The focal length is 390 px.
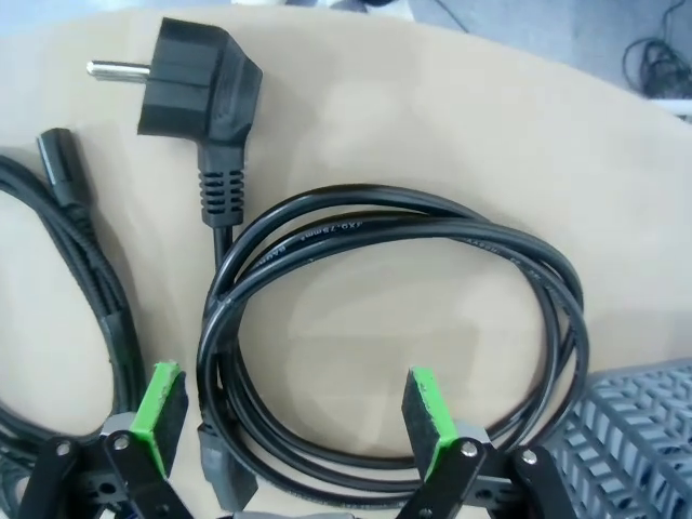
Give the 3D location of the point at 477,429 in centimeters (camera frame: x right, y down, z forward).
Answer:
(3.6, 4.5, 9.9)

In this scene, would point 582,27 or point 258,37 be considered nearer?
point 258,37

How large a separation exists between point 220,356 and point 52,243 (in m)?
0.086

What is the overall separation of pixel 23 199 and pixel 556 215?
0.706ft

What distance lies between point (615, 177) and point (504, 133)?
0.061m

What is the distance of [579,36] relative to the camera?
0.875m

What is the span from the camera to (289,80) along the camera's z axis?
0.122m

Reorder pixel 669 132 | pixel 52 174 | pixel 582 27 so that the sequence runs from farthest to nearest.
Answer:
pixel 582 27, pixel 669 132, pixel 52 174

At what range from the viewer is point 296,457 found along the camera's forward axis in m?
0.151

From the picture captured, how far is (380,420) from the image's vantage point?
0.166 meters

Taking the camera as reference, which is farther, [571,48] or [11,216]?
[571,48]

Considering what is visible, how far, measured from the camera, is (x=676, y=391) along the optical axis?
0.147 metres

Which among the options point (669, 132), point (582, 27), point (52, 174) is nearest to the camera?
point (52, 174)

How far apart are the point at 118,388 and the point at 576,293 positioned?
19.0 cm

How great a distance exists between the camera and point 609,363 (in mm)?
173

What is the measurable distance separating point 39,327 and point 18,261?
0.032m

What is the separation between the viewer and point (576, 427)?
0.539 feet

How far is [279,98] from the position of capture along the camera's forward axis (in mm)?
124

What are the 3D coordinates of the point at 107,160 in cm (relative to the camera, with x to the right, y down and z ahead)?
(-8.8, -4.0, 12.3)

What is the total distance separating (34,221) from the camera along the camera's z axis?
126mm

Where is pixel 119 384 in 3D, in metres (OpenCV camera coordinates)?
(-0.090, 0.046, 0.135)

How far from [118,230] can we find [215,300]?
0.161 ft
